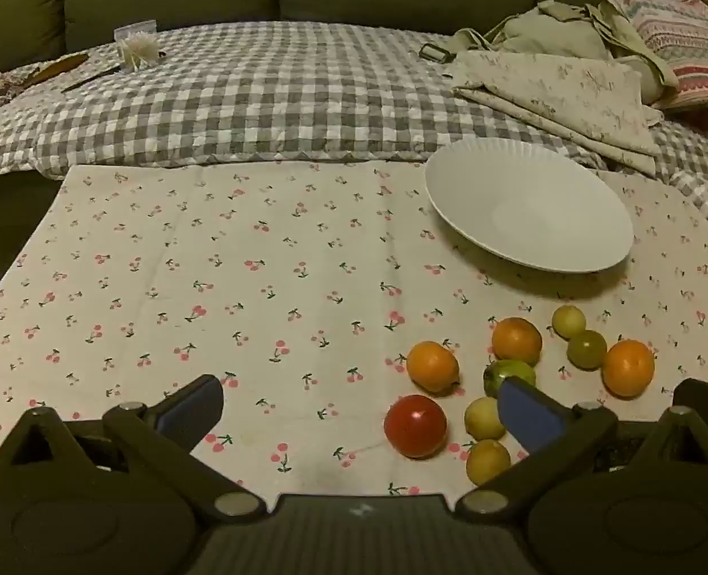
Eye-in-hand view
The nearer to the camera, of the empty white plate at (528, 205) and the red tomato at (415, 425), is the red tomato.
Ranking the grey checked blanket at (253, 92) and the cherry-print cloth at (196, 262) by depth, the farther comes out as the grey checked blanket.
The spot at pixel (280, 33) is at a depth of 68.4 cm.
Of the spot at pixel (25, 402) and the spot at pixel (513, 187), the one in front from the camera's view is the spot at pixel (25, 402).
The z-distance from the camera to the spot at pixel (252, 32) is 69.6 cm.
The z-distance from the camera to the spot at pixel (269, 375) is 27.8 cm.
Between the red tomato at (415, 425) and the grey checked blanket at (253, 92), the distance is 41.0 cm.
